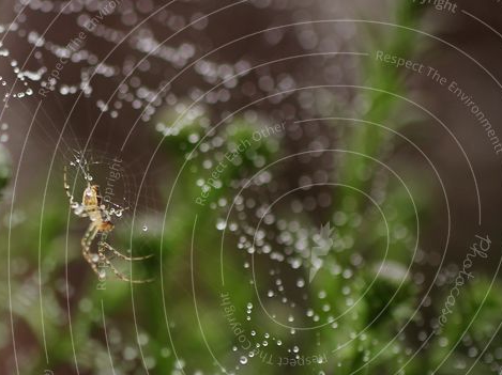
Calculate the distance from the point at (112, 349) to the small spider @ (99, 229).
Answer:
about 1.9 cm
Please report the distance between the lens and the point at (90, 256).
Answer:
about 15.8 cm
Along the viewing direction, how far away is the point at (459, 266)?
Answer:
about 17.1 cm
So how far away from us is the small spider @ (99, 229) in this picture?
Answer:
about 15.7 cm
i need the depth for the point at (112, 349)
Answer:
about 16.6 cm
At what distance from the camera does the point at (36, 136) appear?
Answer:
about 15.9 cm
